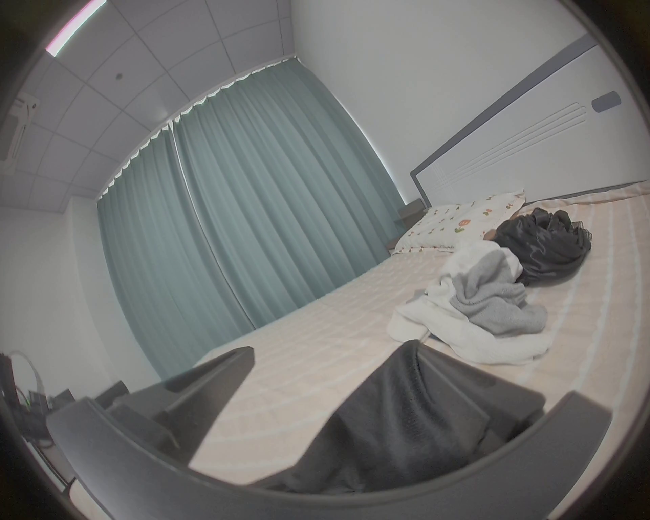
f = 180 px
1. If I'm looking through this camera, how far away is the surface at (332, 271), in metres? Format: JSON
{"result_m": 1.452}
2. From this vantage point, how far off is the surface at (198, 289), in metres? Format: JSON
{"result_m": 1.390}
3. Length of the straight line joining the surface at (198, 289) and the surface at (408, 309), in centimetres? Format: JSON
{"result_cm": 171.1}
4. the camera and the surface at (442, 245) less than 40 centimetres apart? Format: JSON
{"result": false}
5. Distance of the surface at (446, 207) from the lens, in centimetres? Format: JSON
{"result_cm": 92.2}
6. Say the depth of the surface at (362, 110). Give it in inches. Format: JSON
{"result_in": 47.1}
